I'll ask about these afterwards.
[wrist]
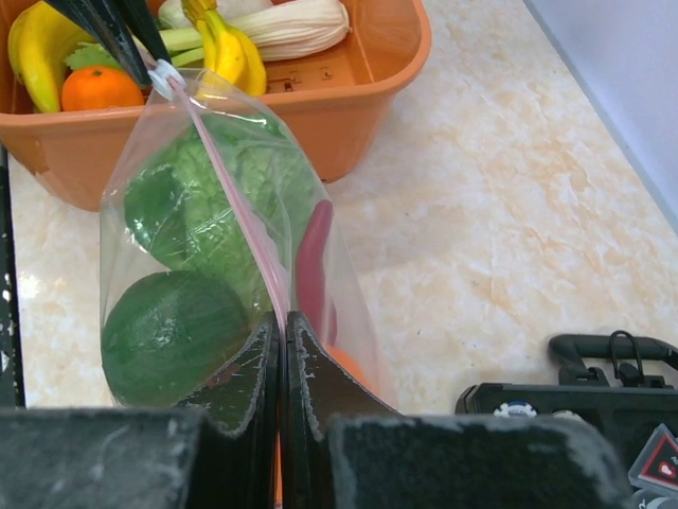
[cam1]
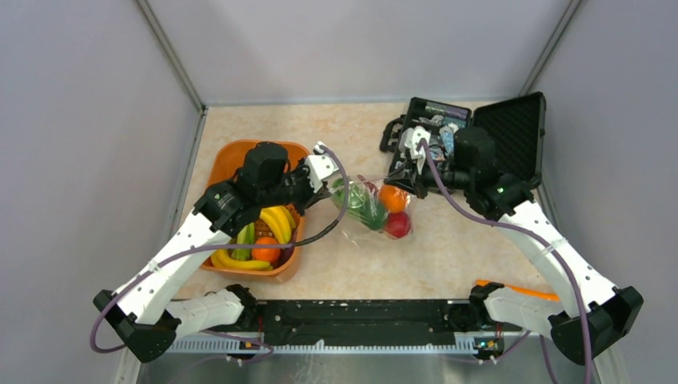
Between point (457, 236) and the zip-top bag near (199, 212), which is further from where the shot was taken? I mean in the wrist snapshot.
point (457, 236)
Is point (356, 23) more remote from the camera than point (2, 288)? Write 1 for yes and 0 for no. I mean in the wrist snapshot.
1
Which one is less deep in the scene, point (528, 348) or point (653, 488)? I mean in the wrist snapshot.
point (653, 488)
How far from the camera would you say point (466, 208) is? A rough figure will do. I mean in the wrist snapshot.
about 21 inches
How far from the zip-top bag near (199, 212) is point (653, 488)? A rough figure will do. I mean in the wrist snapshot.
about 16 inches
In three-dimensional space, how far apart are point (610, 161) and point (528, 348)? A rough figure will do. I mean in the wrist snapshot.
about 11 inches
